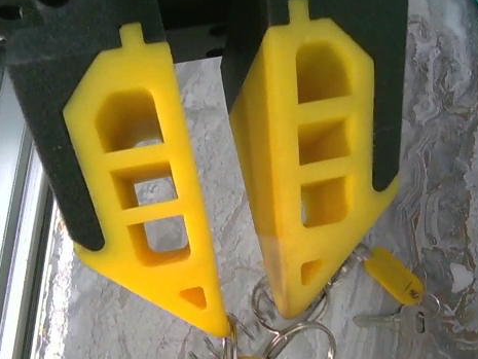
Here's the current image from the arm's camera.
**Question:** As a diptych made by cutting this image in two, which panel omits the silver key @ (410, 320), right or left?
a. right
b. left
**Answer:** b.

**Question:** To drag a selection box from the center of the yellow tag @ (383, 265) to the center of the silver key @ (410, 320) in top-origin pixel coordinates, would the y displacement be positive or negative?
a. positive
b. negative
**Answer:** a.

